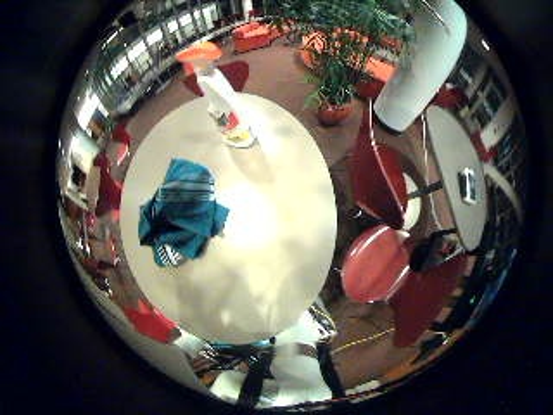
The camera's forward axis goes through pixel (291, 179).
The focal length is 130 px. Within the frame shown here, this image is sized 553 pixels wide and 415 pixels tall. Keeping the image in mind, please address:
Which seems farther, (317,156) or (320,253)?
(317,156)

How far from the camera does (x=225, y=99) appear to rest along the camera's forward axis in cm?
21.1

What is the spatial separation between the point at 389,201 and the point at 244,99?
0.625 metres

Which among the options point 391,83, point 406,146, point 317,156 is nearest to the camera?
point 317,156

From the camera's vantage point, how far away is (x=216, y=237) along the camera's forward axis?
275 millimetres

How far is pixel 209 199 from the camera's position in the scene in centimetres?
29.9

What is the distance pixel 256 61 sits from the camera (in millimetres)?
2119

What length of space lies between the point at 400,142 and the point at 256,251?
6.498ft

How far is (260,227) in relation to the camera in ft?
0.947

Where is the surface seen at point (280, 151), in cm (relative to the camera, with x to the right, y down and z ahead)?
(-3.6, -6.4, 36.1)

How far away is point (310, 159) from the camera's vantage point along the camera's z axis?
35.1cm

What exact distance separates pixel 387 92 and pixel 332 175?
1.072 metres

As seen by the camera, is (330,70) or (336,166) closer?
(330,70)

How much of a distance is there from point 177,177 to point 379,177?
64.7cm

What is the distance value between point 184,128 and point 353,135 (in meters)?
1.507

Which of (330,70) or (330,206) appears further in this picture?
(330,70)

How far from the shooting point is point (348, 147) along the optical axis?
1.317 m

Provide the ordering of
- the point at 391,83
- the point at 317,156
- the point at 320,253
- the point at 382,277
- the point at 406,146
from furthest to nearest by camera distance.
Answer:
the point at 406,146, the point at 391,83, the point at 382,277, the point at 317,156, the point at 320,253

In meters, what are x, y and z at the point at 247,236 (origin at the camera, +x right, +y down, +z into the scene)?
(-0.108, 0.147, 0.280)

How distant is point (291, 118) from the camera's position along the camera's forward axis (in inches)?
15.98

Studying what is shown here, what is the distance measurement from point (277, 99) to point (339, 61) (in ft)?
3.537

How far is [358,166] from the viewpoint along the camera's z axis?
52.0cm

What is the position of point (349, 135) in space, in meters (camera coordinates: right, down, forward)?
(0.641, -0.435, 1.374)
